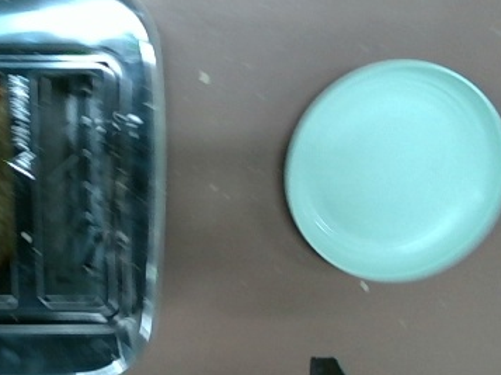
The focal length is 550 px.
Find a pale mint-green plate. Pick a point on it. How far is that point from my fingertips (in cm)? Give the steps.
Where the fingertips would meet: pixel (151, 368), depth ≈ 16.4 cm
Pale mint-green plate: pixel (397, 174), depth ≈ 49.9 cm
Forward = object depth − fingertip depth = 49.9 − 16.4 = 33.5 cm
Right of the fingertips ≈ 20.6 cm
Down from the fingertips ≈ -5.2 cm
Straight-line distance = √(forward² + right² + down²) = √(33.5² + 20.6² + (-5.2)²) = 39.7 cm
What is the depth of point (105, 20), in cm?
29.3
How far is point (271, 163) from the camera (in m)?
0.500
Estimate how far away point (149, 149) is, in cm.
30.9
